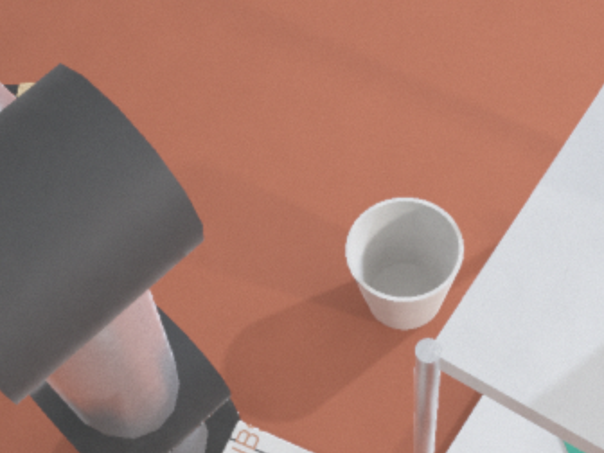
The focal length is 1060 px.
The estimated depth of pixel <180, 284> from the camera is 34 in.
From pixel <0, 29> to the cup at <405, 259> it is 18 in.
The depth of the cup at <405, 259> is 34 in.
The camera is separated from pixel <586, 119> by 22 in.
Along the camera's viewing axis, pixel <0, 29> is 40 in out.
